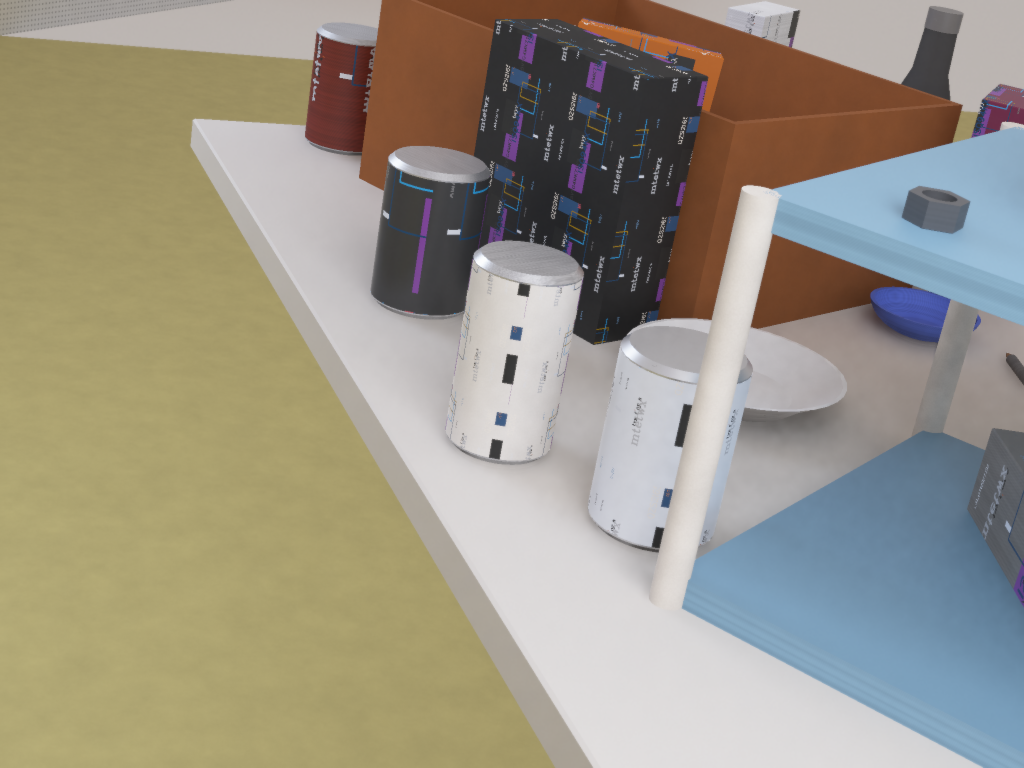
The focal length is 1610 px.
Tell me how far it is between pixel (777, 568) and the bowl located at (912, 311). I need it in meters.
=> 0.54 metres
Tell me how far it is between pixel (908, 478) and the can located at (513, 351). I need it in meters.
=> 0.27 metres
Tell me how far it is between pixel (358, 99) and pixel (192, 709). I need it in meters.
=> 1.08 metres
Tell me how far it is between pixel (693, 36) and pixel (287, 540). I need it in meters.
=> 1.43 metres
Of pixel (777, 568) and pixel (192, 709), which is a longer way from the camera?
=> pixel (192, 709)
I wonder if the bowl located at (912, 311) is further away from the camera than the can located at (513, 351).
=> yes
